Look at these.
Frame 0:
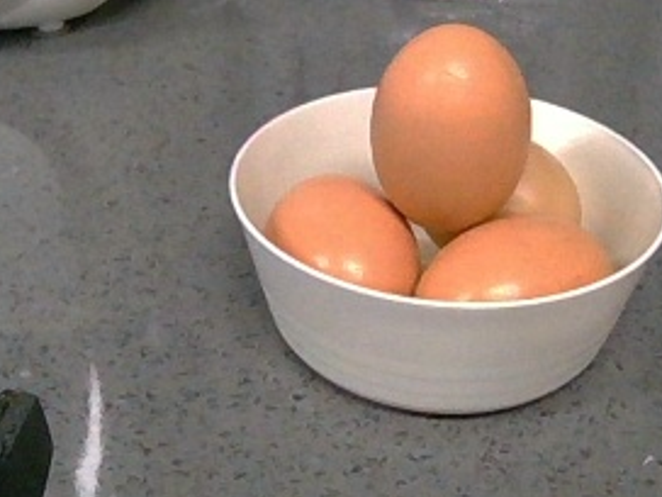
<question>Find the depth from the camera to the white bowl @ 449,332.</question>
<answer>Approx. 22.4cm</answer>
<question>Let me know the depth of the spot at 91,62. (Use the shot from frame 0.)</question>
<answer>Approx. 45.5cm</answer>
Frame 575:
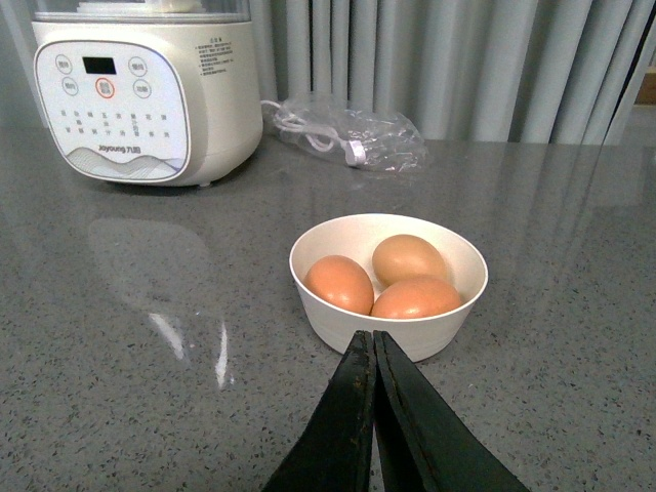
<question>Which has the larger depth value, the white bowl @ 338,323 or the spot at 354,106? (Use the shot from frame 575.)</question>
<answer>The spot at 354,106</answer>
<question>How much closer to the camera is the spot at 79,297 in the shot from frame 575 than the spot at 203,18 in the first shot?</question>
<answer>21.6cm</answer>
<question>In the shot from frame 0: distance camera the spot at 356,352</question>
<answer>Approx. 24.4cm</answer>
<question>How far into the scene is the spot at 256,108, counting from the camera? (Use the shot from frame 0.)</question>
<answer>Approx. 41.7cm</answer>
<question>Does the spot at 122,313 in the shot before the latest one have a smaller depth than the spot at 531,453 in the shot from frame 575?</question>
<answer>No</answer>
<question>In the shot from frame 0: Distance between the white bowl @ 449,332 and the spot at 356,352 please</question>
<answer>Approx. 3.0cm</answer>
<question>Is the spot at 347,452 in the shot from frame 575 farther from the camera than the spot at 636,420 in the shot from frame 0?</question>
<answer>No</answer>
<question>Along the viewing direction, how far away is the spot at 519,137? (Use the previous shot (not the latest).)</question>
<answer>Approx. 25.2cm</answer>
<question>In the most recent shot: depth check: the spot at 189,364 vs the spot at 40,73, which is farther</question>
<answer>The spot at 40,73</answer>
